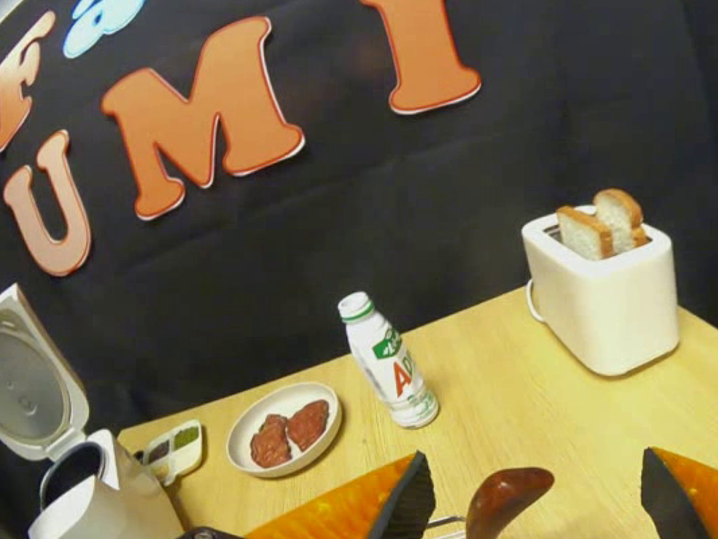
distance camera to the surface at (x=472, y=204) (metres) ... 0.746
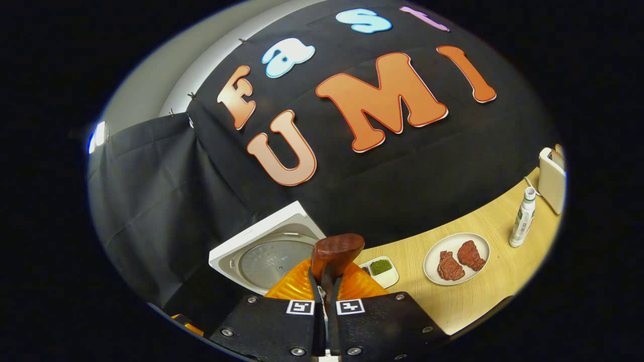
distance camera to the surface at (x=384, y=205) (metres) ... 0.590
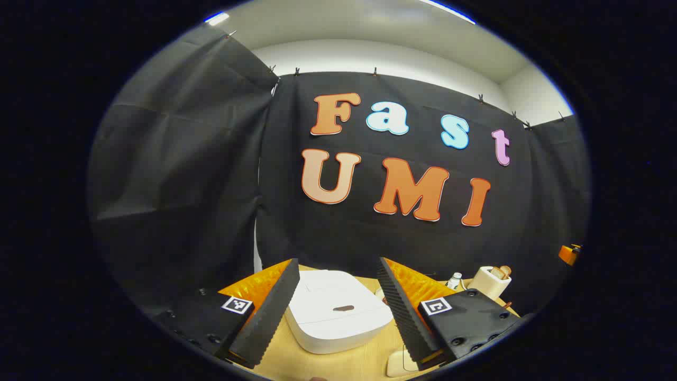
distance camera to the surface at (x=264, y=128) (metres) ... 0.913
